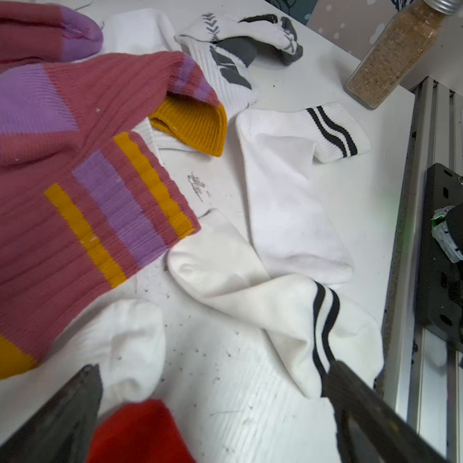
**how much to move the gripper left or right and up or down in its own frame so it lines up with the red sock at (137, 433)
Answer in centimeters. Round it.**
left: 4, down: 5

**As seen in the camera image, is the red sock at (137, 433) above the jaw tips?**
no

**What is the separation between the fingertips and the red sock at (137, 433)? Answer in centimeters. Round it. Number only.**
7

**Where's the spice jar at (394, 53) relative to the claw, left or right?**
right

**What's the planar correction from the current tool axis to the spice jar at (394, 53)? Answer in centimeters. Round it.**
right: 21, up: 12

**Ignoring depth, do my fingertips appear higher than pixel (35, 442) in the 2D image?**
yes

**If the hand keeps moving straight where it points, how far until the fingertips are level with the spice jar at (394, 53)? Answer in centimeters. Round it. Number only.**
28

